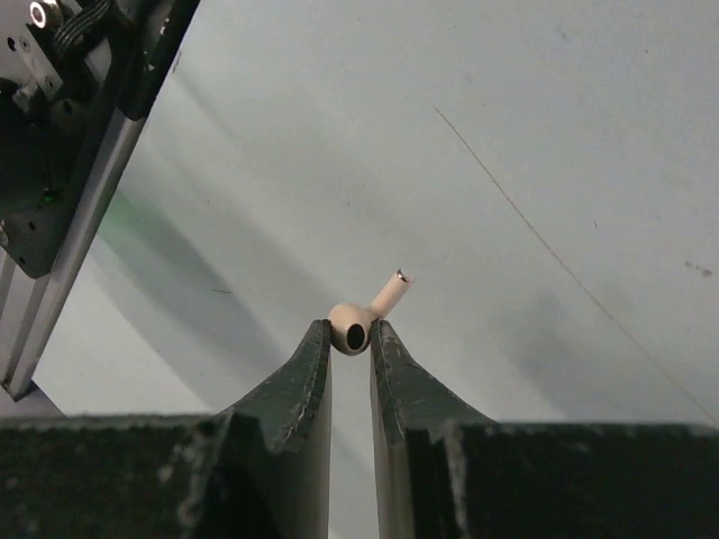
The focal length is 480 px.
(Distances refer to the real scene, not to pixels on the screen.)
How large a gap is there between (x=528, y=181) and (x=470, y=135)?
0.079 feet

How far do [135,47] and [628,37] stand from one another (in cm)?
18.9

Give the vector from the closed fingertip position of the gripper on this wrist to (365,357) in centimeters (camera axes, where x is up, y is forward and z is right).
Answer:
(-2.3, 7.6, 0.5)

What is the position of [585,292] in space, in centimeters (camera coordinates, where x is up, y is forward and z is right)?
(-0.8, 16.4, 7.7)

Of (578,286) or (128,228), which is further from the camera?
(128,228)

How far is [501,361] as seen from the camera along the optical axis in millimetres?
191

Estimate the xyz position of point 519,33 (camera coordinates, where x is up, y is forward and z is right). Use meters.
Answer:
(0.068, 0.140, 0.046)

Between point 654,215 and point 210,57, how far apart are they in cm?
17.0

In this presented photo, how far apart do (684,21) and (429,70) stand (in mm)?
69

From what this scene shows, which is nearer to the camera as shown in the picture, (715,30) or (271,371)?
(715,30)

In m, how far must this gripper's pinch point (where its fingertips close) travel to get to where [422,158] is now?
0.065

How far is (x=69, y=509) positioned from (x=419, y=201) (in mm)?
158

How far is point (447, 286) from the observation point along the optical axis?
0.188 m

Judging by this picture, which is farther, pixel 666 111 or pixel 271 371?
pixel 271 371

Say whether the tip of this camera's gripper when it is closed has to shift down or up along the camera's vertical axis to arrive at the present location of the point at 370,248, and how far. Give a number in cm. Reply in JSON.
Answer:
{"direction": "up", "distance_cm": 2.6}

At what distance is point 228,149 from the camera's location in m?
0.209

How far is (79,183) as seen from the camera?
261 millimetres

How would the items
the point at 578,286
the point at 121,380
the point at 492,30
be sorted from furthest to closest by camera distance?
the point at 121,380 > the point at 578,286 > the point at 492,30

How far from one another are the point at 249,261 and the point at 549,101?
0.485ft

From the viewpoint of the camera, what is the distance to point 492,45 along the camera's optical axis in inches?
5.69

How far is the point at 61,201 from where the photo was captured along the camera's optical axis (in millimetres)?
270

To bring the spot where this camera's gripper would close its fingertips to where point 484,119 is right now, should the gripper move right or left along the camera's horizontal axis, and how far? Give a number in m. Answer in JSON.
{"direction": "right", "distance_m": 0.042}

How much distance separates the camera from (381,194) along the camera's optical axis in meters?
0.184

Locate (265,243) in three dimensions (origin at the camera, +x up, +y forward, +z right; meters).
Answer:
(0.012, 0.223, -0.043)

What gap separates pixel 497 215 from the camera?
167 mm

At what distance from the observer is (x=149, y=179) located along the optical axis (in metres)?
0.240

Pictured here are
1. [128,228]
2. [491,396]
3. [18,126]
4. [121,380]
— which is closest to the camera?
[491,396]
